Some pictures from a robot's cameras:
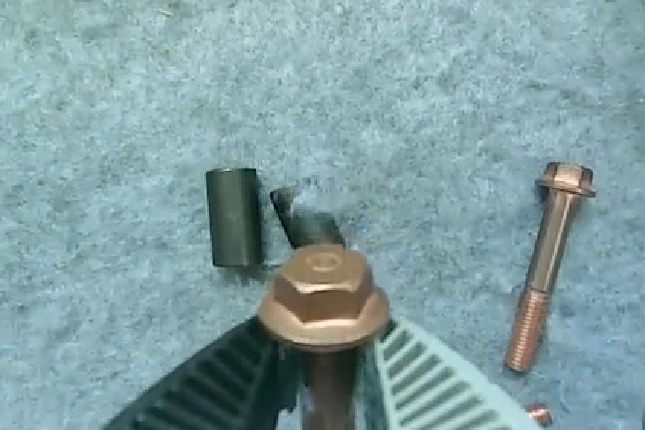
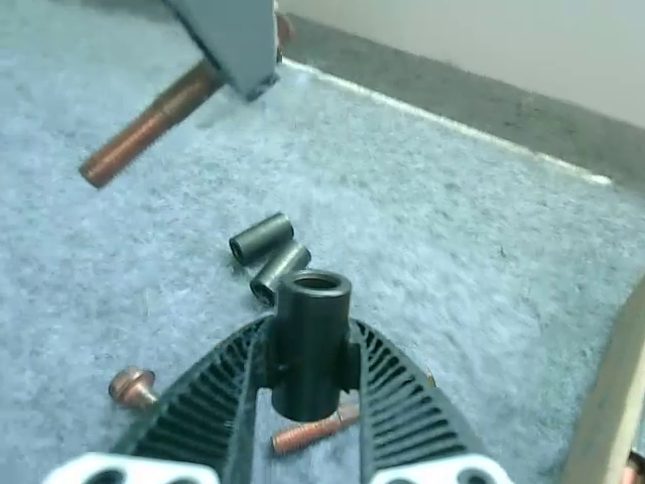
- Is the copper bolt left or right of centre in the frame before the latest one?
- Right
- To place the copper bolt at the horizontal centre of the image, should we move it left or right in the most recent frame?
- Right
